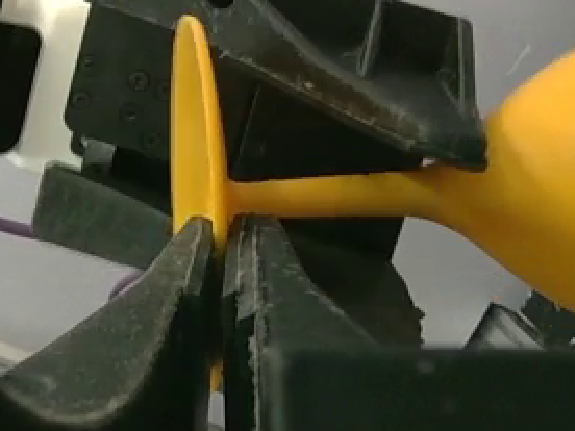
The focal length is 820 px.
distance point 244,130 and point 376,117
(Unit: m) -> ~0.070 meters
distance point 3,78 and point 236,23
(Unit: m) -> ~0.086 meters
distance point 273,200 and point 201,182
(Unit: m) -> ~0.015 meters
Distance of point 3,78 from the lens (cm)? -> ~23.8 centimeters
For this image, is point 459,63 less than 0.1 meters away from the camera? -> no
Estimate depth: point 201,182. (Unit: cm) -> ~16.4 centimeters
